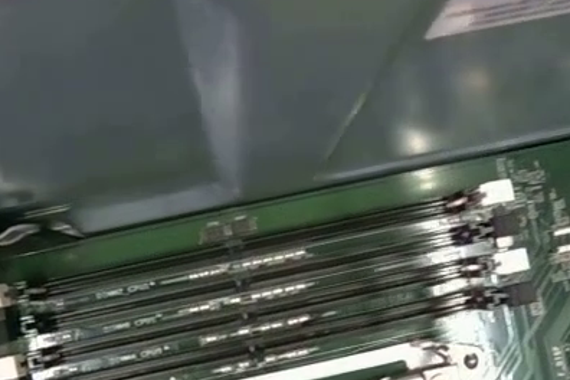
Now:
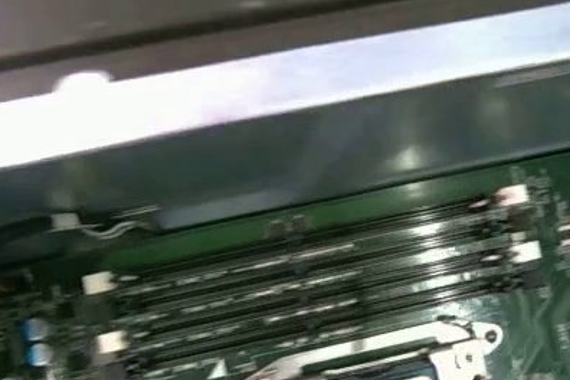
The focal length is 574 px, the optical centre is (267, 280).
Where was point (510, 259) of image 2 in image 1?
[494, 270]
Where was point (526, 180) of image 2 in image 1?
[515, 174]
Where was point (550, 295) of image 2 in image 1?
[543, 312]
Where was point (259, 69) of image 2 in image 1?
out of view
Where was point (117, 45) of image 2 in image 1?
out of view
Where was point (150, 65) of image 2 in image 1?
out of view
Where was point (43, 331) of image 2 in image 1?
out of view
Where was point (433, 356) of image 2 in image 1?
out of view
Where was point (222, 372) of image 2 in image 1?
out of view
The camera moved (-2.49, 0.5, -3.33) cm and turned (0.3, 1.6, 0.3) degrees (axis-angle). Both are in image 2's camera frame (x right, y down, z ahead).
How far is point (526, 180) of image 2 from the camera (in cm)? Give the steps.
In image 1: (515, 174)
Lens distortion: small
Corrected for the turn = (515, 174) rotated by (-0.3, -1.6, -0.3) degrees = (495, 177)
Disparity in x = 495 - 526 = -31 px
Pixels from centre = 495 - 267 = 228 px
Depth = (focal length * move right - pixels from centre * move ahead) / disparity = (574 * (-2.49) - 228 * (-3.33)) / (-31) = (-1429.26 - (-759.24)) / (-31) = -670.02 / (-31) = 21.6 cm
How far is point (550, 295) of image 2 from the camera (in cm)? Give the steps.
In image 1: (543, 312)
Lens distortion: small
Corrected for the turn = (543, 312) rotated by (-0.3, -1.6, -0.3) degrees = (524, 313)
Disparity in x = 524 - 550 = -26 px
Pixels from centre = 524 - 267 = 257 px
Depth = (focal length * move right - pixels from centre * move ahead) / disparity = (574 * (-2.49) - 257 * (-3.33)) / (-26) = (-1429.26 - (-855.81)) / (-26) = -573.45 / (-26) = 22.1 cm
